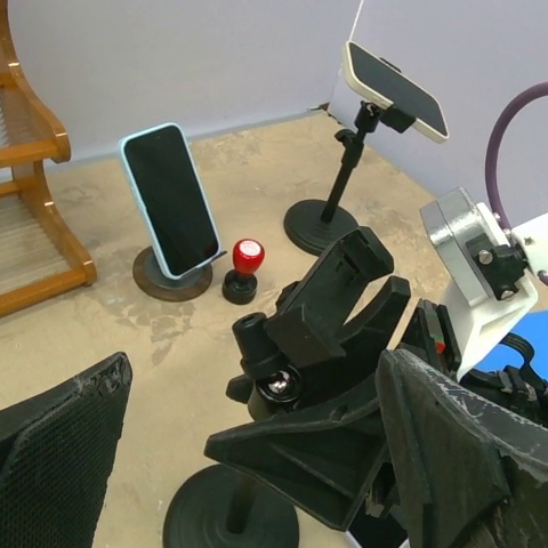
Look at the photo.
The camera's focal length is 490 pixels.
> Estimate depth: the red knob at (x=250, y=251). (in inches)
21.1 inches.
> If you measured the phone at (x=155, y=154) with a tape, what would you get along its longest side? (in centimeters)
14.8 centimeters.
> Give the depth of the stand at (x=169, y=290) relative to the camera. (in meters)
0.560 meters.
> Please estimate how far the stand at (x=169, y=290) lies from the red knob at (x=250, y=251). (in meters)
0.106 meters.
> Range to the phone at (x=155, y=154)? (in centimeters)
48.2 centimeters.
